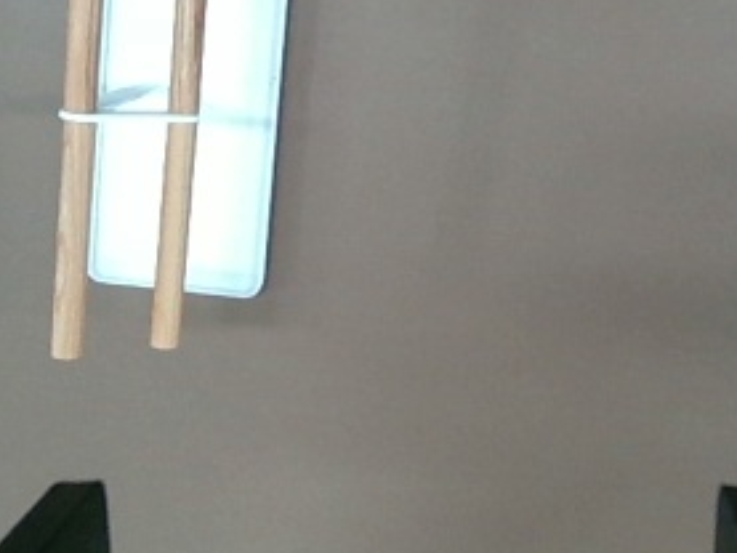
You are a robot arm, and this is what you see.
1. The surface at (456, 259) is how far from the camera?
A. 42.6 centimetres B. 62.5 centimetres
B.
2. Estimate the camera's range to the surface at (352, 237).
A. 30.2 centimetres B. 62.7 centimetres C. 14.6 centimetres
B.
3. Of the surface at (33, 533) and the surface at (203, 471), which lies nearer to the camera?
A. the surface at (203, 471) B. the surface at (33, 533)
B.
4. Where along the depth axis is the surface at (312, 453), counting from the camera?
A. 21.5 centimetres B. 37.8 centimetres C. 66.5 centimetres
C.
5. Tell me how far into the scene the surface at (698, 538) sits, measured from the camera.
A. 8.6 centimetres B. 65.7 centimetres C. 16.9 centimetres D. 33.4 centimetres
B.
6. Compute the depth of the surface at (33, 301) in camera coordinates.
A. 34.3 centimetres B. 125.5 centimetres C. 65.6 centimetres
C.
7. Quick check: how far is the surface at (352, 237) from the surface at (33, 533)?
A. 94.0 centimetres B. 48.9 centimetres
B.
